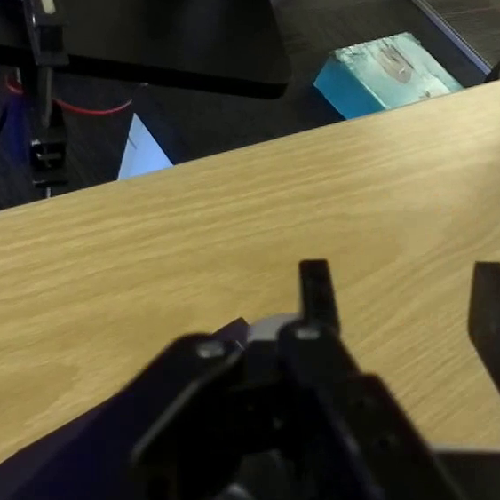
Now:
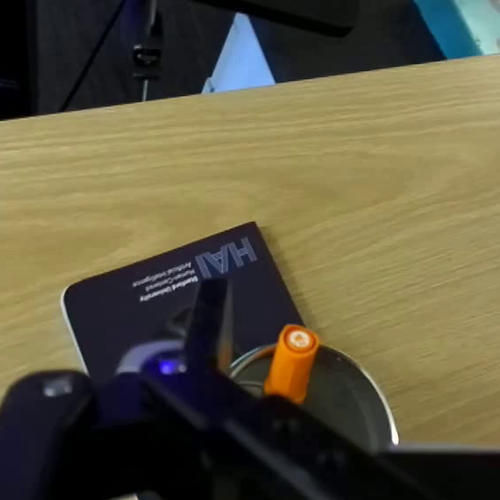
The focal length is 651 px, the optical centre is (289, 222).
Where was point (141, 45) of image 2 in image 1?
[40, 140]
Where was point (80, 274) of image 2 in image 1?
[10, 448]
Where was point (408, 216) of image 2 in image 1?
[415, 278]
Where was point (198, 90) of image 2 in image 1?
hidden
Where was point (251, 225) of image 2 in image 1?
[240, 322]
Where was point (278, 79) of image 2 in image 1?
hidden
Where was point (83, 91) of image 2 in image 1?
out of view
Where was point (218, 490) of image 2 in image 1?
on the gripper
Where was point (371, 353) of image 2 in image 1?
hidden
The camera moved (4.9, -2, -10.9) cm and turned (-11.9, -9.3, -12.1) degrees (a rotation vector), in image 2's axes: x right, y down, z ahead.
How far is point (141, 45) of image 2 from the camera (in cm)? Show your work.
Same point in image 1: (40, 140)
Lens distortion: small
Without the rotation = (40, 140) rotated by (11.9, 9.3, 12.1) degrees = (181, -36)
Shift in y = -36 − 45 = -81 px
Pixels from centre = -36 − 222 = -258 px
Depth = (focal length × move down − pixels from centre × move ahead) ÷ shift = (651 × (-2) − (-258) × (-10.9)) ÷ (-81) = (-1302 − 2812.2) ÷ (-81) = -4114.2 ÷ (-81) = 50.8 cm
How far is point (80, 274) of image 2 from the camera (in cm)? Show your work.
Same point in image 1: (10, 448)
Lens distortion: small
Without the rotation = (10, 448) rotated by (11.9, 9.3, 12.1) degrees = (112, 251)
Shift in x = 112 − 80 = 32 px
Pixels from centre = 112 − 289 = -177 px
Depth = (focal length × move right − pixels from centre × move ahead) ÷ shift = (651 × 4.9 − (-177) × (-10.9)) ÷ 32 = (3189.9 − 1929.3) ÷ 32 = 1260.6 ÷ 32 = 39.4 cm
